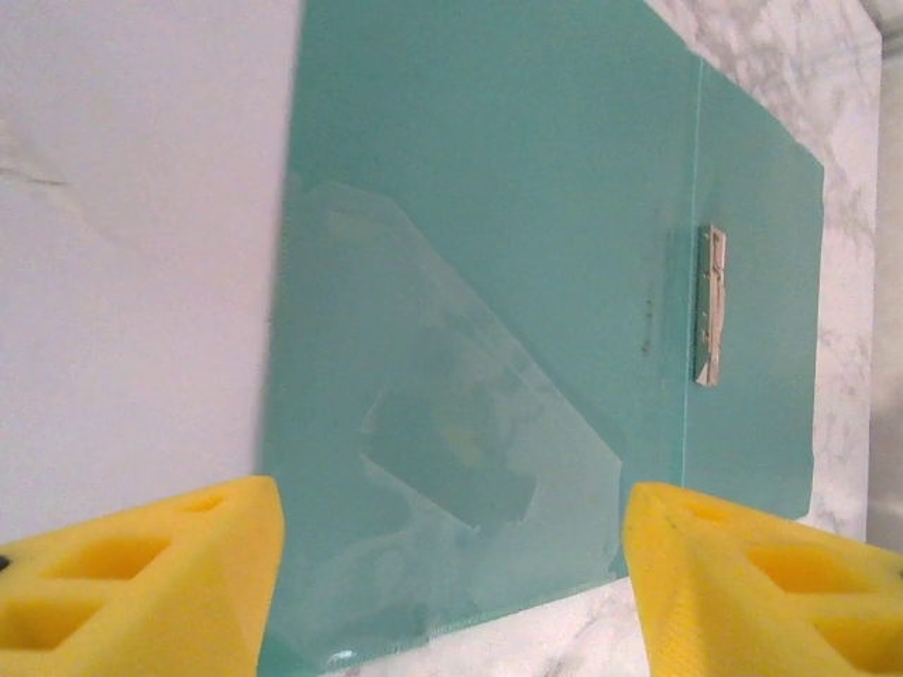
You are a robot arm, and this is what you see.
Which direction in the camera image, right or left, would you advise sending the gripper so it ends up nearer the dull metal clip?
Right

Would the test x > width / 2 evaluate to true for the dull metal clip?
Yes

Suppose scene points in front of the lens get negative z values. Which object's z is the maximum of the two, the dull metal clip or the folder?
The folder

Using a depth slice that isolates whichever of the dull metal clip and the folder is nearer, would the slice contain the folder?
Yes

